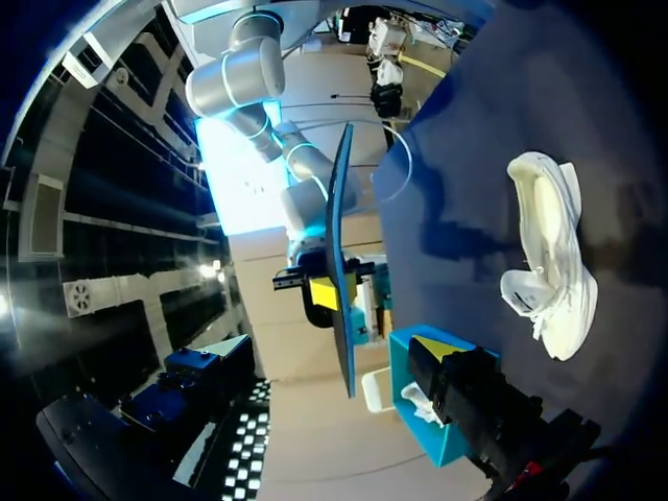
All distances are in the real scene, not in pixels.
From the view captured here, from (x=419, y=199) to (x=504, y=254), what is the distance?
1.166 feet

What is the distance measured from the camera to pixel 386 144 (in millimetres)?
2165

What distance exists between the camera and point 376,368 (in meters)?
2.438

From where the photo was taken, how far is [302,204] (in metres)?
0.408

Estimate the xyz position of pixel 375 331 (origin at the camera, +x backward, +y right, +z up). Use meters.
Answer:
(-1.851, 0.384, -0.669)

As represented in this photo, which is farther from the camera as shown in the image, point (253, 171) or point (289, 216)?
point (253, 171)

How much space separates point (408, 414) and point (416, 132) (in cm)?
89.6

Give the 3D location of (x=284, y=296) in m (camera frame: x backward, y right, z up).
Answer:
(-2.237, -0.493, -0.428)

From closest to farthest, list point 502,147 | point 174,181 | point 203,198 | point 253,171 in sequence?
point 502,147 < point 253,171 < point 174,181 < point 203,198

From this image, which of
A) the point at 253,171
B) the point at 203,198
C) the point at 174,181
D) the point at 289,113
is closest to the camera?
the point at 253,171

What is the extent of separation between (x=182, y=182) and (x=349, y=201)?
5.975 m

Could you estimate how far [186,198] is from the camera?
473.6 cm

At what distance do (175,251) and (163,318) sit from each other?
1631 millimetres

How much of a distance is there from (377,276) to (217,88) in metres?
1.769

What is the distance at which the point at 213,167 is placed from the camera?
1382 mm

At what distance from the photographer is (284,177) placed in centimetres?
159.6

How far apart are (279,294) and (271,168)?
4.191 ft

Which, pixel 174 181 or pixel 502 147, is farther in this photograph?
pixel 174 181

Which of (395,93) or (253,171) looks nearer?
(253,171)

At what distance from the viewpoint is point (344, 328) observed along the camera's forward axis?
0.556 ft

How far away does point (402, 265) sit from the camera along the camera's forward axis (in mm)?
839

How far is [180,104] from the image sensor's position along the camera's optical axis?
13.183 ft

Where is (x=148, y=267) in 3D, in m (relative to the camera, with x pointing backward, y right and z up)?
(-3.356, -3.731, -0.243)
